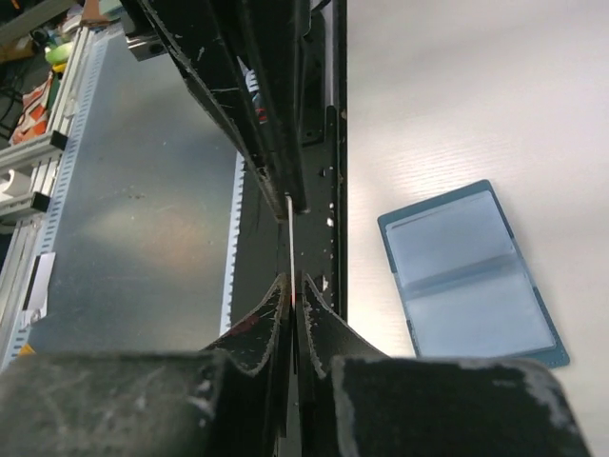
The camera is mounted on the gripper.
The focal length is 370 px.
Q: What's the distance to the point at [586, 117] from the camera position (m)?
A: 0.309
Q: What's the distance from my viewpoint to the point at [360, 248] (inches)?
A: 14.2
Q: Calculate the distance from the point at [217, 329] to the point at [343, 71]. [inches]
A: 13.0
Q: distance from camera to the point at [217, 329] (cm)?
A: 40.1
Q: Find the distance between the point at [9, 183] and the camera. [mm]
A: 659
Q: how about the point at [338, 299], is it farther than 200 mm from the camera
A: yes
